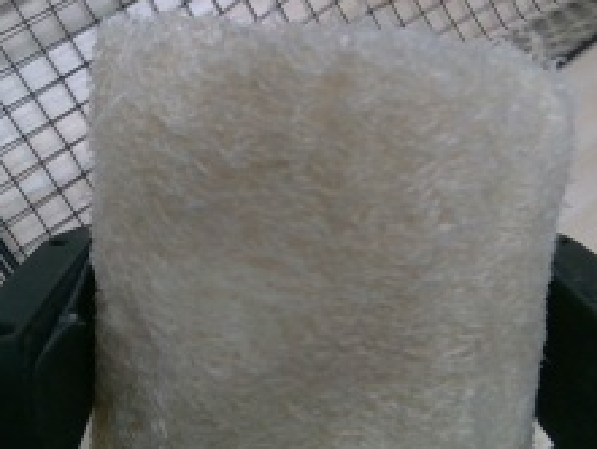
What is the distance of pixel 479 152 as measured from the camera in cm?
6.6

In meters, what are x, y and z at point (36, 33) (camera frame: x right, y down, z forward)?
(-0.107, -0.078, 0.230)

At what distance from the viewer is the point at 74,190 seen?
0.24m

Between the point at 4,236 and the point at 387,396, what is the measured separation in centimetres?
20.8

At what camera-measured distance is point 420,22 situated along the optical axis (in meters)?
0.30

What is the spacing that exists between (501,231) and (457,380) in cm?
1.8

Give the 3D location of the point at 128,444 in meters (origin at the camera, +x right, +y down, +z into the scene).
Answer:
(-0.022, 0.028, 0.073)

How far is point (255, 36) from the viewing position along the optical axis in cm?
6.2

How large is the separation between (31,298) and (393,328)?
0.145 feet

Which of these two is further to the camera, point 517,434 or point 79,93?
point 79,93

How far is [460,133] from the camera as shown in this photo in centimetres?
6.5

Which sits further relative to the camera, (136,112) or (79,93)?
(79,93)

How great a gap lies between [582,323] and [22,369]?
69 mm

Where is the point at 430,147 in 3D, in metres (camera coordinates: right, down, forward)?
(0.014, -0.008, 0.064)

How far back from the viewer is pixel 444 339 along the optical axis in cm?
6.9

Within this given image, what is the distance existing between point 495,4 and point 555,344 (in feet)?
0.90

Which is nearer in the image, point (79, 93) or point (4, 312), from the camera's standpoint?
point (4, 312)

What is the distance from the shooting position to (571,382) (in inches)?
3.21

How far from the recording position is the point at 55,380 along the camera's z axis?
0.07 meters

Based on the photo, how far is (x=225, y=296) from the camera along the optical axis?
67mm
